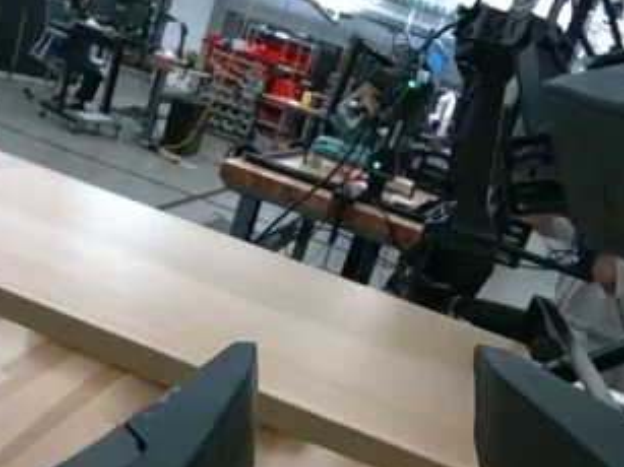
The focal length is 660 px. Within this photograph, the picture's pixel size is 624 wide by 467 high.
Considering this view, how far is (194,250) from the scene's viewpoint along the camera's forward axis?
15.14 inches

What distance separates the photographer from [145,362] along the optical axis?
25.4cm

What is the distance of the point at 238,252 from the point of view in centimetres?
40.6

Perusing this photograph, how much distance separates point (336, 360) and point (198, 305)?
0.07 meters

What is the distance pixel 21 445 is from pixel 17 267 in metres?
0.17

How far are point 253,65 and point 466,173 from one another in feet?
13.90

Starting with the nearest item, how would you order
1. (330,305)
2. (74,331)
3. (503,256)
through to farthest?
(74,331)
(330,305)
(503,256)

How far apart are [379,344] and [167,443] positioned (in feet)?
0.87

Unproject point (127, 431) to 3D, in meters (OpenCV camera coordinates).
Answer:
(-0.021, 0.022, 0.073)

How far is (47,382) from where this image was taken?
47.6cm

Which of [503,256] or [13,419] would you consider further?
[503,256]

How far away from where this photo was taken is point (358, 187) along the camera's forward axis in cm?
195.1

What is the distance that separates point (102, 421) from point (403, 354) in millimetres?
238

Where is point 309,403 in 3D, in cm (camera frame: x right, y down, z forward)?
(-0.1, 6.4, 24.6)

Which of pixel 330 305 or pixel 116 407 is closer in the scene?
pixel 330 305

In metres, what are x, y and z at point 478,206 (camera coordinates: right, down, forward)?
(0.175, -0.028, 0.691)

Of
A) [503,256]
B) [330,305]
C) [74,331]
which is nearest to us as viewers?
[74,331]

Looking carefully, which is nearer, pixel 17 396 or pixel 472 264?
pixel 17 396

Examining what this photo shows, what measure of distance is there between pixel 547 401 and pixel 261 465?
1.347 feet

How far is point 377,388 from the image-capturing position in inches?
10.91

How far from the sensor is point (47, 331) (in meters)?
0.26

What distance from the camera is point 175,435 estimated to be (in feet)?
0.23

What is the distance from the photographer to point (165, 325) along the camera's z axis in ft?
0.91
